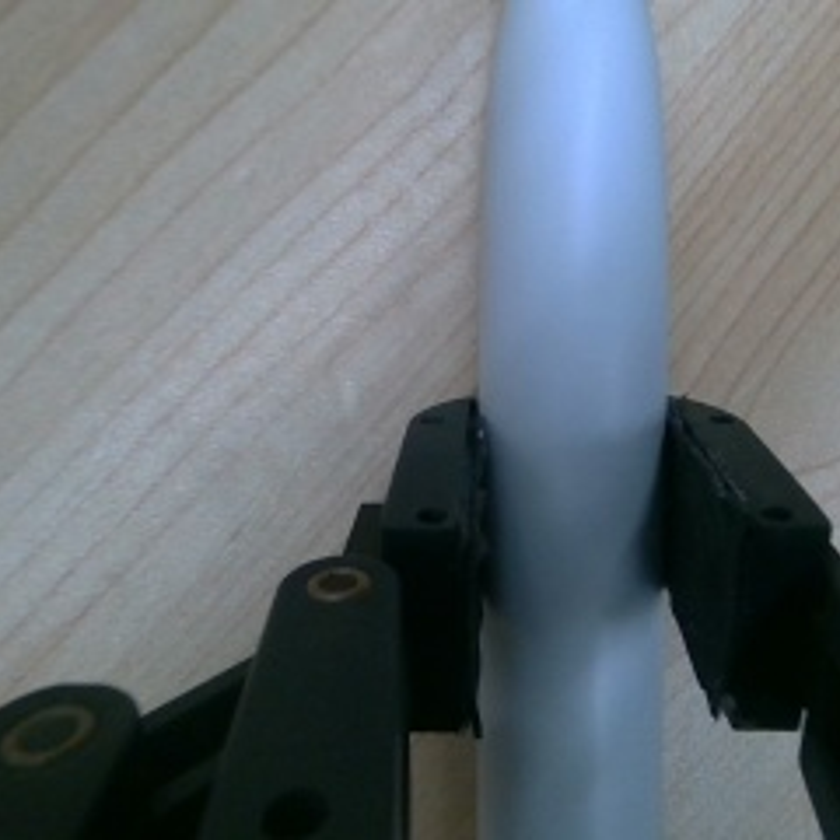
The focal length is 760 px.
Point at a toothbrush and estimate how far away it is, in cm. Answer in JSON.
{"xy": [575, 390], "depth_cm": 8.2}
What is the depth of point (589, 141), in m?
0.081
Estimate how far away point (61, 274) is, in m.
0.107
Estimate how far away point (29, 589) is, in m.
0.110
